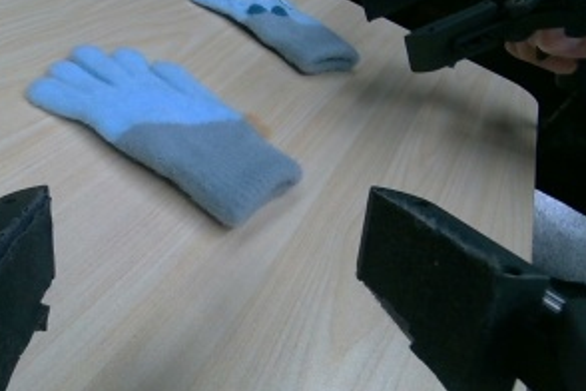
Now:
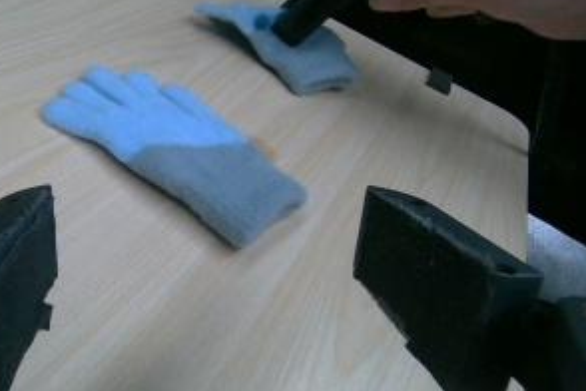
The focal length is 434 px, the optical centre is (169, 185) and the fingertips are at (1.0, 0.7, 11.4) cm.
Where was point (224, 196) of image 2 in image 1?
[214, 175]
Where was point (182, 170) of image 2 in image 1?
[171, 149]
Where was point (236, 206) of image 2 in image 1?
[227, 184]
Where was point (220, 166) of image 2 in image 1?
[211, 144]
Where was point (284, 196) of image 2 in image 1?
[277, 174]
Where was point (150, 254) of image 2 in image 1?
[138, 235]
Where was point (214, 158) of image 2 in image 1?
[205, 136]
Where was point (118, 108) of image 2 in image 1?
[106, 87]
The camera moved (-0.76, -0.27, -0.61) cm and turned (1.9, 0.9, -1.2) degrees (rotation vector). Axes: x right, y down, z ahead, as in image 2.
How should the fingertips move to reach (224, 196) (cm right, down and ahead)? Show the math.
Same point in image 1: (214, 175)
Lens distortion: small
Corrected for the turn = (214, 175) rotated by (-1.9, -0.9, 1.2) degrees = (207, 190)
Shift in x = 207 - 224 = -17 px
Pixels from centre = 207 - 169 = 38 px
Depth = (focal length * move right - pixels from centre * move ahead) / shift = (434 * (-0.76) - 38 * (-0.61)) / (-17) = (-329.84 - (-23.18)) / (-17) = -306.66 / (-17) = 18.0 cm
Right of the camera = (x - centre x) * depth / focal length = (224 - 169) * 18.0 / 434 = 2.3 cm
Down from the camera = (y - centre y) * depth / focal length = (196 - 185) * 18.0 / 434 = 0.5 cm
Offset = (right, down, depth) - fingertips = (2.3, 0.5, 18.0) - (1.0, 0.7, 11.4) = (1.3, -0.2, 6.6) cm
Between the fingers? no
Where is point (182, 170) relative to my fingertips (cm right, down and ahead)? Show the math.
Same point in image 1: (171, 149)
Lens distortion: small
Corrected for the turn = (171, 149) rotated by (-1.9, -0.9, 1.2) degrees = (165, 163)
Shift in x = 165 - 182 = -17 px
Pixels from centre = 165 - 169 = -4 px
Depth = (focal length * move right - pixels from centre * move ahead) / shift = (434 * (-0.76) - (-4) * (-0.61)) / (-17) = (-329.84 - 2.44) / (-17) = -332.28 / (-17) = 19.5 cm
Right of the camera = (x - centre x) * depth / focal length = (182 - 169) * 19.5 / 434 = 0.6 cm
Down from the camera = (y - centre y) * depth / focal length = (170 - 185) * 19.5 / 434 = -0.7 cm
Offset = (right, down, depth) - fingertips = (0.6, -0.7, 19.5) - (1.0, 0.7, 11.4) = (-0.4, -1.4, 8.1) cm
Between the fingers? no
